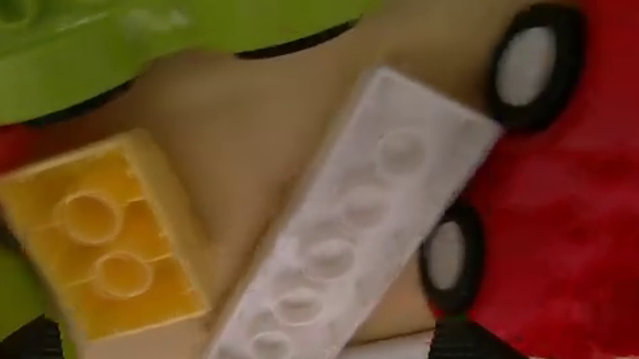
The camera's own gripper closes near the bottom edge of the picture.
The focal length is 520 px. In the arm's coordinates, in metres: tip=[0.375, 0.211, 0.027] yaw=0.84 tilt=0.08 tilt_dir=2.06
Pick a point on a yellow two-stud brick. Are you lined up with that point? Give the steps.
Yellow two-stud brick: at (105, 233)
Spot straight below the gripper: (242, 215)
Gap right in the picture ≈ -0.031 m
Gap up in the picture ≈ 0.009 m (as if seen from straight overhead; perspective puts the point's pixel below the landing spot)
Picture right, in the arm's axes = (cos(yaw), sin(yaw)) = (cos(0.84), sin(0.84)) = (0.667, 0.745)
Picture up, in the arm's axes = (-sin(yaw), cos(yaw)) = (-0.745, 0.667)
Move = gap right * picture right + gap up * picture up = -0.031 * (0.667, 0.745) + 0.009 * (-0.745, 0.667) = (-0.027, -0.017) m
Target = tip + move = (0.375, 0.211) + (-0.027, -0.017) = (0.348, 0.194) m
Length of the move = sqrt((-0.027)^2 + (-0.017)^2) = 0.032 m
Lined up (within 0.02 m)? 0.032 >= 0.02, so no
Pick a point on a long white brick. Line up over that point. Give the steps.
Long white brick: at (346, 233)
Spot straight below the gripper: (242, 215)
Gap right in the picture ≈ 0.026 m
Gap up in the picture ≈ 0.003 m
Picture right, in the arm's axes = (cos(yaw), sin(yaw)) = (cos(0.84), sin(0.84)) = (0.667, 0.745)
Picture up, in the arm's axes = (-sin(yaw), cos(yaw)) = (-0.745, 0.667)
Move = gap right * picture right + gap up * picture up = 0.026 * (0.667, 0.745) + 0.003 * (-0.745, 0.667) = (0.015, 0.021) m
Target = tip + move = (0.375, 0.211) + (0.015, 0.021) = (0.390, 0.232) m
Length of the move = sqrt(0.015^2 + 0.021^2) = 0.026 m
Lined up already (within 0.02 m)? 0.026 >= 0.02, so no
